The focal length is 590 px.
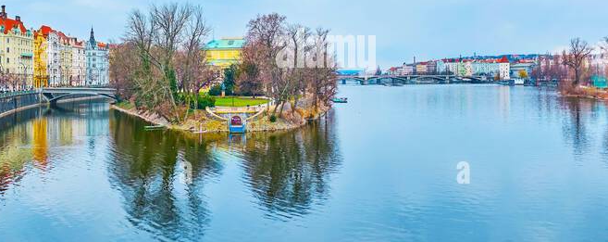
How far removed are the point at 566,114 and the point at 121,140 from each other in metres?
50.3

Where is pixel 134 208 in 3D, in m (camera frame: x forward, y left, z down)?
(25.66, 7.20, 3.68)

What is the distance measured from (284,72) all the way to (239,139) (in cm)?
1130

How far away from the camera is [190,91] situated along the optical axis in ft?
222

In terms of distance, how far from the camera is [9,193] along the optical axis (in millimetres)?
28590

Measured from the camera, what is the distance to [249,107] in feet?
197

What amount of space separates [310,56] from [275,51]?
5611 mm

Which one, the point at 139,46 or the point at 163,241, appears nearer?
the point at 163,241

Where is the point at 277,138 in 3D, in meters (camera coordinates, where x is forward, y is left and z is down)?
(48.28, 2.16, 1.39)

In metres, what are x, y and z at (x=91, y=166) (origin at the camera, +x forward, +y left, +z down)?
(36.59, 12.91, 2.72)

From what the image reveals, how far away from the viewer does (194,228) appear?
2229cm

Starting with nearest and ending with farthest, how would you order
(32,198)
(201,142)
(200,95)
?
1. (32,198)
2. (201,142)
3. (200,95)

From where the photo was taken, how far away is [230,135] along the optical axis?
50138 mm

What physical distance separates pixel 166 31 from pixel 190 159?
69.7 feet

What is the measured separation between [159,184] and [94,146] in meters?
18.1

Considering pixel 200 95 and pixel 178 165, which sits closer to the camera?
pixel 178 165

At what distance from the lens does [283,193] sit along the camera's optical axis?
91.6 ft

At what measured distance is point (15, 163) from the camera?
123ft

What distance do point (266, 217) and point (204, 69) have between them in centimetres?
5336

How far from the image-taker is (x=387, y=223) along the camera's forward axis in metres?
22.1

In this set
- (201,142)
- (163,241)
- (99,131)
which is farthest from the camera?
(99,131)

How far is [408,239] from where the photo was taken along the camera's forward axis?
2012 centimetres

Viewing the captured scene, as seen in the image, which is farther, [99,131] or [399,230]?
[99,131]
